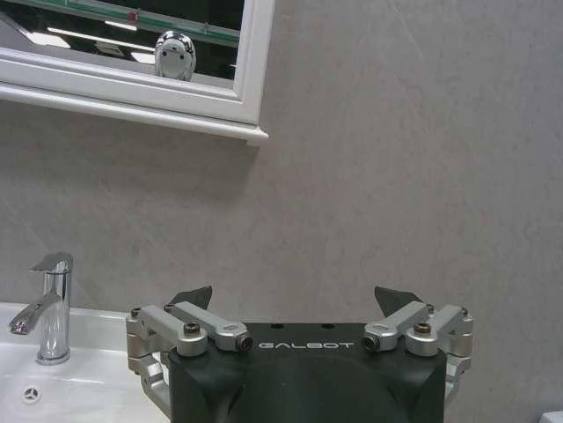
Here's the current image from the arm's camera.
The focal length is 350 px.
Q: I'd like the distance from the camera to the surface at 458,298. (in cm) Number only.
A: 78.3
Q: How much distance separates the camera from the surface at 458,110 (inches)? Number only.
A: 29.2
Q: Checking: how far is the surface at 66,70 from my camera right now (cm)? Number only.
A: 52.2
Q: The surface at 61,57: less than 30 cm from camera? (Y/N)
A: N
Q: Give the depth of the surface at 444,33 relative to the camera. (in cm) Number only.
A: 72.2
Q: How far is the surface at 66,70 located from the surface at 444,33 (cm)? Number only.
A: 72.9
